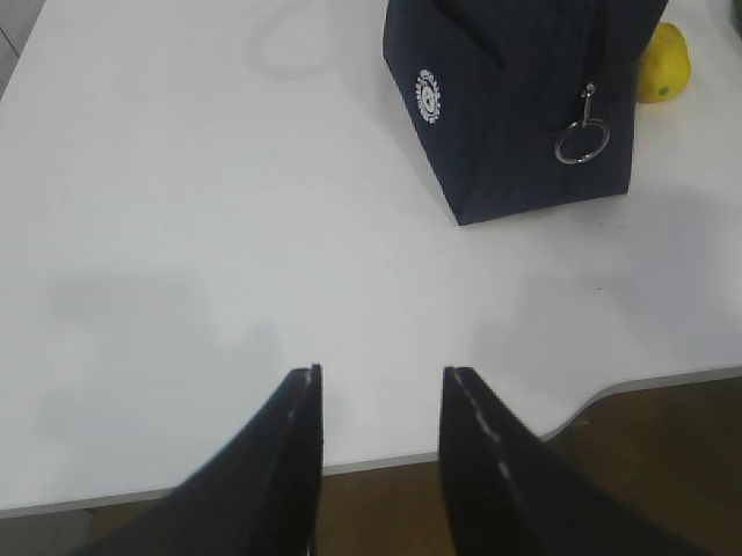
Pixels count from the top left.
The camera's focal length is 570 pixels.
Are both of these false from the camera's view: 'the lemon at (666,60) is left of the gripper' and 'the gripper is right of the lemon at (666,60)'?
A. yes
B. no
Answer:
A
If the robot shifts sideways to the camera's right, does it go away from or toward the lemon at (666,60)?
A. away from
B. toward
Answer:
B
